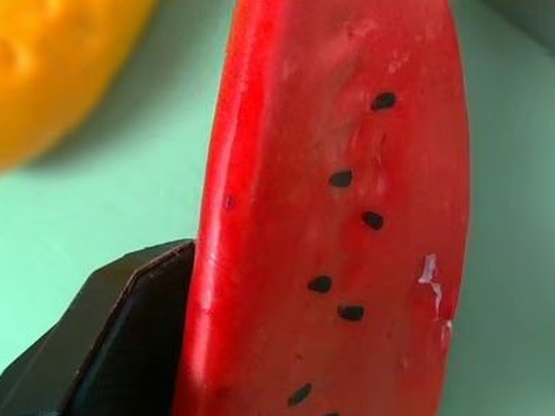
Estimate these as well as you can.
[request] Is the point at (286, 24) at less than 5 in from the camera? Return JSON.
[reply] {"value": true}
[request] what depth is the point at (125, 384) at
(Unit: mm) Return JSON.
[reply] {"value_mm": 70}
